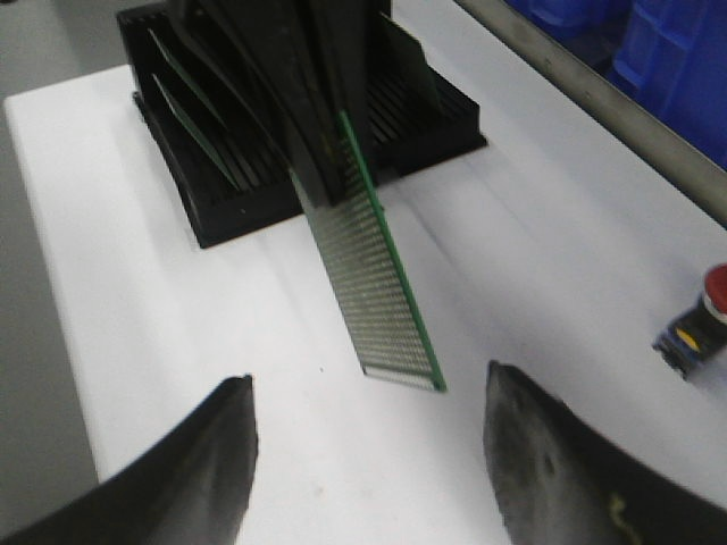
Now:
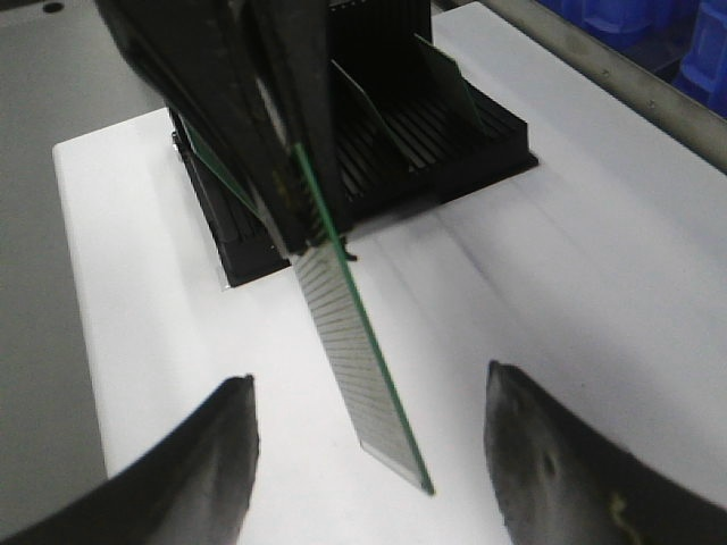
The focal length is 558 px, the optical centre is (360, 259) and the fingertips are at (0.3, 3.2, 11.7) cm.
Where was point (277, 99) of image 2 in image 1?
[324, 73]
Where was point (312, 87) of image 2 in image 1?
[352, 65]
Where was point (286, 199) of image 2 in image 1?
[330, 156]
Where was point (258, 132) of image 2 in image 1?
[310, 99]
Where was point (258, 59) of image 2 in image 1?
[310, 38]
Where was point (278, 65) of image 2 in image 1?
[327, 44]
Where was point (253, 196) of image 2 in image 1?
[294, 154]
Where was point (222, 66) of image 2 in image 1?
[284, 42]
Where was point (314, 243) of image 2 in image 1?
[347, 196]
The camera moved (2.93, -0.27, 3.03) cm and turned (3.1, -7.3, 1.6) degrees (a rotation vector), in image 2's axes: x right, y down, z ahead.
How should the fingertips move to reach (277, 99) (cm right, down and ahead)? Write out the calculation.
Same point in image 1: (324, 73)
Lens distortion: small
Corrected for the turn = (324, 73) rotated by (-3.1, 7.3, -1.6) degrees = (391, 106)
Shift in x = 391 − 277 = 114 px
Pixels from centre = 391 − 360 = 31 px
Depth = (focal length × move right − pixels from centre × move ahead) ÷ shift = (558 × 2.93 − 31 × 3.03) ÷ 114 = (1634.94 − 93.93) ÷ 114 = 1541.01 ÷ 114 = 13.5 cm
Right of the camera = (x − centre x) × depth ÷ focal length = (277 − 360) × 13.5 ÷ 558 = -2.0 cm
Down from the camera = (y − centre y) × depth ÷ focal length = (99 − 259) × 13.5 ÷ 558 = -3.9 cm
From the fingertips = (right, down, depth) − fingertips = (-2.0, -3.9, 13.5) − (0.3, 3.2, 11.7) = (-2.3, -7.1, 1.8) cm
Between the fingers? no
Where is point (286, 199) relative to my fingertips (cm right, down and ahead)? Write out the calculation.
Same point in image 1: (330, 156)
Lens distortion: small
Corrected for the turn = (330, 156) rotated by (-3.1, 7.3, -1.6) degrees = (399, 187)
Shift in x = 399 − 286 = 113 px
Pixels from centre = 399 − 360 = 39 px
Depth = (focal length × move right − pixels from centre × move ahead) ÷ shift = (558 × 2.93 − 39 × 3.03) ÷ 113 = (1634.94 − 118.17) ÷ 113 = 1516.77 ÷ 113 = 13.4 cm
Right of the camera = (x − centre x) × depth ÷ focal length = (286 − 360) × 13.4 ÷ 558 = -1.8 cm
Down from the camera = (y − centre y) × depth ÷ focal length = (199 − 259) × 13.4 ÷ 558 = -1.4 cm
From the fingertips = (right, down, depth) − fingertips = (-1.8, -1.4, 13.4) − (0.3, 3.2, 11.7) = (-2.1, -4.6, 1.7) cm
Between the fingers? no
